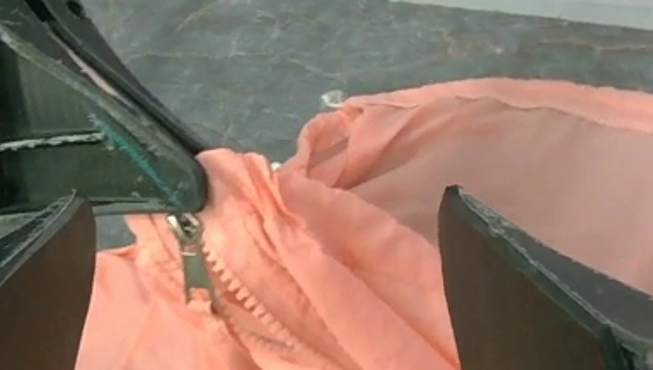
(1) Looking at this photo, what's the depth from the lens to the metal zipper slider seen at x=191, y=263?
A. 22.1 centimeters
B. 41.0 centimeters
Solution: A
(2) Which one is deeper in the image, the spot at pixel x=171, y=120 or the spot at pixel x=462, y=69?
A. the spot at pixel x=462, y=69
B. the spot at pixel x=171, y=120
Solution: A
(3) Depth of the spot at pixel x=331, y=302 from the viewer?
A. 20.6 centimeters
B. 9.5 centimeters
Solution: A
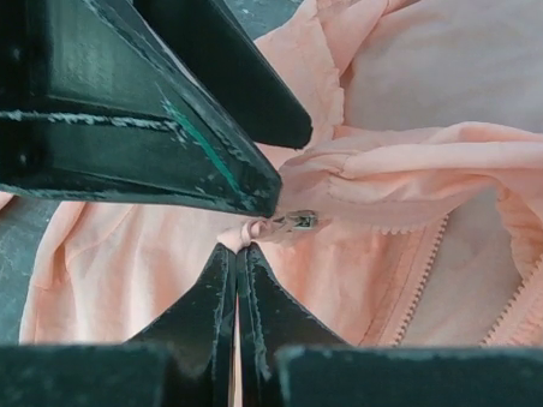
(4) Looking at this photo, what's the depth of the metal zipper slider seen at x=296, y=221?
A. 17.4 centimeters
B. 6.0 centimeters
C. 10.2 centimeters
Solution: A
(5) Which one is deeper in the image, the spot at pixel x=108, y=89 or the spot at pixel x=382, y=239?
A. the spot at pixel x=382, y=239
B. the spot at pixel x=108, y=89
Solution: A
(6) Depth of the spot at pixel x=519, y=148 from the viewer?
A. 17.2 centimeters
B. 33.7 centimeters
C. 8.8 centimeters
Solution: A
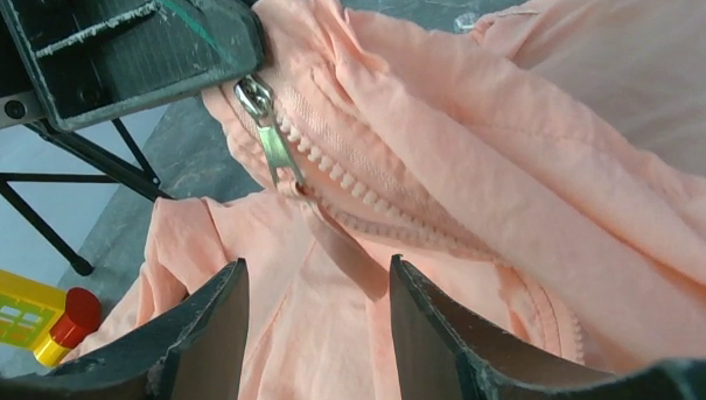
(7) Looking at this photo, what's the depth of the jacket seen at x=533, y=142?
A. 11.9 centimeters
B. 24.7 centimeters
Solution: A
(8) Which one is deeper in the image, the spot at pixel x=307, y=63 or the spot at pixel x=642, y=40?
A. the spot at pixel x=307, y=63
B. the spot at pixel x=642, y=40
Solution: B
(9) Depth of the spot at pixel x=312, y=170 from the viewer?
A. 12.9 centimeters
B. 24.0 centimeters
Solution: A
